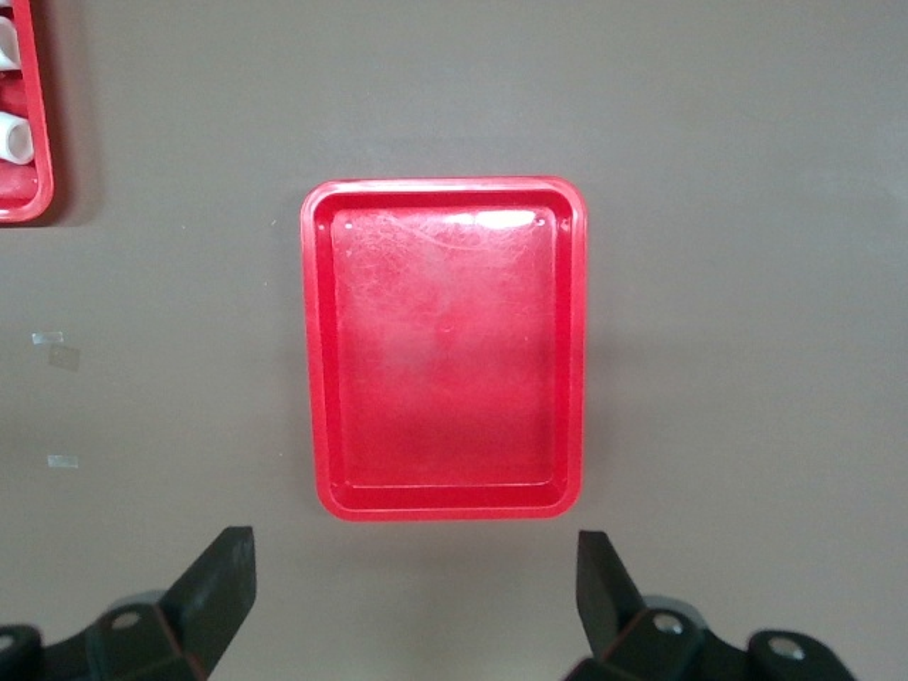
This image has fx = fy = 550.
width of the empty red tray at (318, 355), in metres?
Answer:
0.264m
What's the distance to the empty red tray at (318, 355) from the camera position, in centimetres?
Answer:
52.3cm
